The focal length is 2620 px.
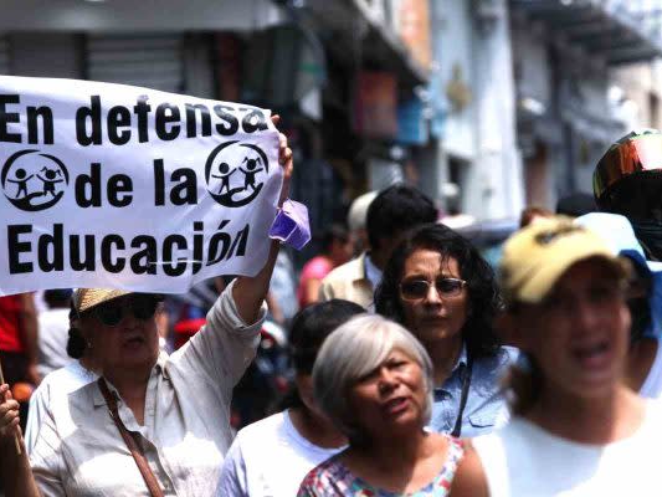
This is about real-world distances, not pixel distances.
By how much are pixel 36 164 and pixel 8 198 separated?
6.8 inches

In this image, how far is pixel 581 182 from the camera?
221ft

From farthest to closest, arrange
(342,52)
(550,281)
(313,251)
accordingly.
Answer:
(342,52)
(313,251)
(550,281)

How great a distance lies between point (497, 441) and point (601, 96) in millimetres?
67823

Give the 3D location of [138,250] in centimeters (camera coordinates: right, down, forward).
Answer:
(-63, 1, 856)

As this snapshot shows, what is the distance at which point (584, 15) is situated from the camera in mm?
60550

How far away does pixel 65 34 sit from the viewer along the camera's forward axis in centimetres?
2409

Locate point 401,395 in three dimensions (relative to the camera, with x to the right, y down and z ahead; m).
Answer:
(0.16, 0.32, 5.75)

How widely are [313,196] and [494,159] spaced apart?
22.8 m

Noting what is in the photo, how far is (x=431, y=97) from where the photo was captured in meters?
45.6

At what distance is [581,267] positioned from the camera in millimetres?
5041

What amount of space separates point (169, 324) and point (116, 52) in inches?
203

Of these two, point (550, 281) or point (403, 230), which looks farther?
point (403, 230)

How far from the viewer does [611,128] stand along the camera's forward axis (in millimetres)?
73044

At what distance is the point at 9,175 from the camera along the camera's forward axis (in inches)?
332

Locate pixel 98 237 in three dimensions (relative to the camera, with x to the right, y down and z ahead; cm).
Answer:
(-76, -3, 856)

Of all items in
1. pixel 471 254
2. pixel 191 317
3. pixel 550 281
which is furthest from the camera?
pixel 191 317

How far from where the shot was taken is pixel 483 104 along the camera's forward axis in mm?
52059

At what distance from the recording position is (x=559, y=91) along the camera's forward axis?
6355 centimetres

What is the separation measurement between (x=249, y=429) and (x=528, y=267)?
268 centimetres

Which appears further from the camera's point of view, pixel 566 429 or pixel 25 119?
pixel 25 119

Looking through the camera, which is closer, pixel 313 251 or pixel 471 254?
pixel 471 254

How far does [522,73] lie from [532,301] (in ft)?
170
